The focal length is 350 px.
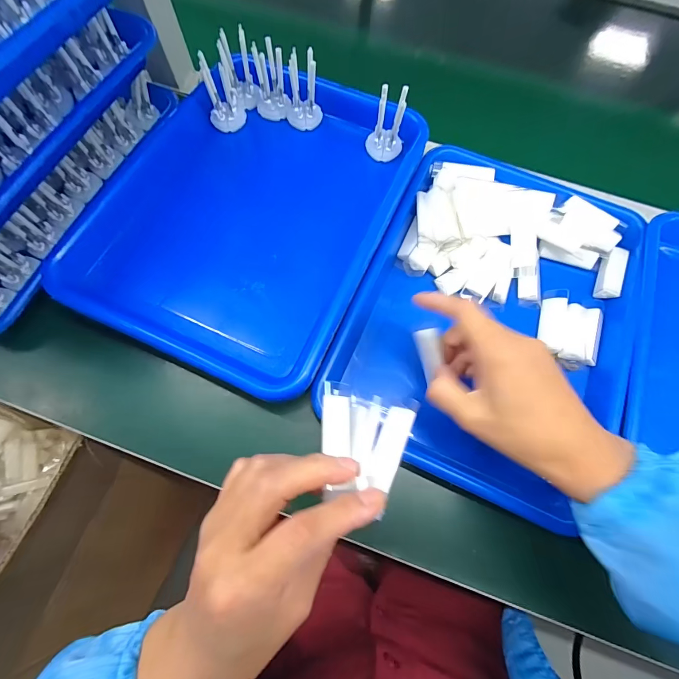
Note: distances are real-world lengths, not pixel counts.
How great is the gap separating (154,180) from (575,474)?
431 millimetres

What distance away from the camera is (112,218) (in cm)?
32.6

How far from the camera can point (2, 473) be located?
0.492 meters

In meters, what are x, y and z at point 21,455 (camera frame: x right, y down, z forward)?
(-0.458, 0.167, 0.501)

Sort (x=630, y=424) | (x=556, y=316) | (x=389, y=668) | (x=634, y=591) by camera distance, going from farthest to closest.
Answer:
1. (x=556, y=316)
2. (x=630, y=424)
3. (x=389, y=668)
4. (x=634, y=591)

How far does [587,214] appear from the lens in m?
0.352

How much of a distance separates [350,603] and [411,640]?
61 mm

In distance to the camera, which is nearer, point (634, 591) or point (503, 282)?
point (634, 591)

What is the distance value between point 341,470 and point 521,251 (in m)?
0.282

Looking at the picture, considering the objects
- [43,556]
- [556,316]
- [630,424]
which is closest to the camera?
[630,424]

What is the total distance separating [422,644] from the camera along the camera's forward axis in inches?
12.41

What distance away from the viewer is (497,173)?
37.0 cm

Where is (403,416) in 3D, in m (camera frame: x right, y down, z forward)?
(0.041, 0.049, 0.224)

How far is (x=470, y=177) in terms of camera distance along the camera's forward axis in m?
0.367

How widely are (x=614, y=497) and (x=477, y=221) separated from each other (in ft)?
0.868

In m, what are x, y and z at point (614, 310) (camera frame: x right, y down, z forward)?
(0.266, -0.028, 0.337)

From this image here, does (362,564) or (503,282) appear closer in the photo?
(503,282)

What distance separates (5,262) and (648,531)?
1.678ft

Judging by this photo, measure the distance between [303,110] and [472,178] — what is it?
0.195 m

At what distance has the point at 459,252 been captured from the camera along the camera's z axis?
0.354 metres

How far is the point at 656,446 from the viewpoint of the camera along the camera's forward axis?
474mm

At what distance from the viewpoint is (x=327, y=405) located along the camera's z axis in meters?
0.218

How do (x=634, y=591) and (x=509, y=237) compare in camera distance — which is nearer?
(x=634, y=591)
